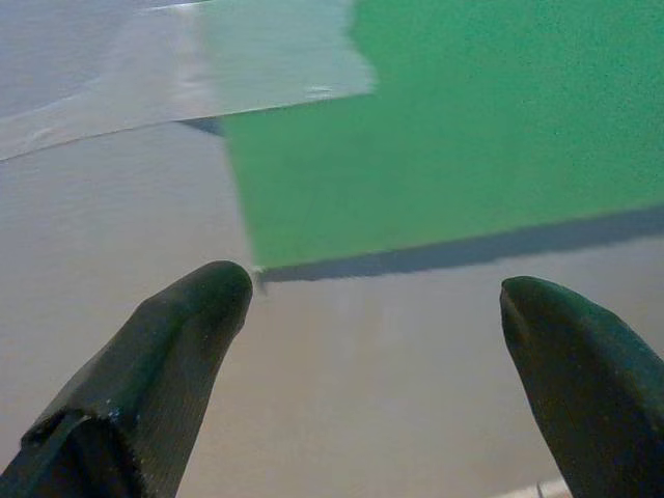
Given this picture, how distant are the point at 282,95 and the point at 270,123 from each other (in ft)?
0.045

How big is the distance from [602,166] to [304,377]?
9.44 inches

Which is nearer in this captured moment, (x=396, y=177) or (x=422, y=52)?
(x=422, y=52)

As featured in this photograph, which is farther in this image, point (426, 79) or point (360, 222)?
point (360, 222)

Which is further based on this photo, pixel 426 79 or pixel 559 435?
pixel 426 79

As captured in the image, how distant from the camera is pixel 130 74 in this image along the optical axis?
169 mm

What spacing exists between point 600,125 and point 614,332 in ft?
0.656

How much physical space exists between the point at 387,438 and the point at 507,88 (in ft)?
1.117

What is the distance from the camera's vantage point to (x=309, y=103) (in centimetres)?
18.7

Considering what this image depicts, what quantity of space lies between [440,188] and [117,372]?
0.196m

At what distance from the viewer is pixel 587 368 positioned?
7.0 cm

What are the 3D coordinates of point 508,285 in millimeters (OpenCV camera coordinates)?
(40, 8, 99)

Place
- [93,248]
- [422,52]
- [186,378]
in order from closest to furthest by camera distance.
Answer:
[186,378] → [422,52] → [93,248]

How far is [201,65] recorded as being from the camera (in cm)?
17.0

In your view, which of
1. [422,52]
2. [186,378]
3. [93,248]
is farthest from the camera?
[93,248]

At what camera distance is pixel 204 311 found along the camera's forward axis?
0.260 ft

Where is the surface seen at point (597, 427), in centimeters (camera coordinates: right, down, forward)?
(4.2, 2.8, 6.8)

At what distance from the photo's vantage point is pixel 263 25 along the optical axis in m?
0.164

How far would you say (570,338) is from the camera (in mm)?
75

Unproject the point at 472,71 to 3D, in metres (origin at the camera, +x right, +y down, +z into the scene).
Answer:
(0.062, -0.083, 0.193)

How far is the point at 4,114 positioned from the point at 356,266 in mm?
181

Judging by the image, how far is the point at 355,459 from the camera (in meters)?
0.430

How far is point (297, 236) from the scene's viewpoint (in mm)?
230
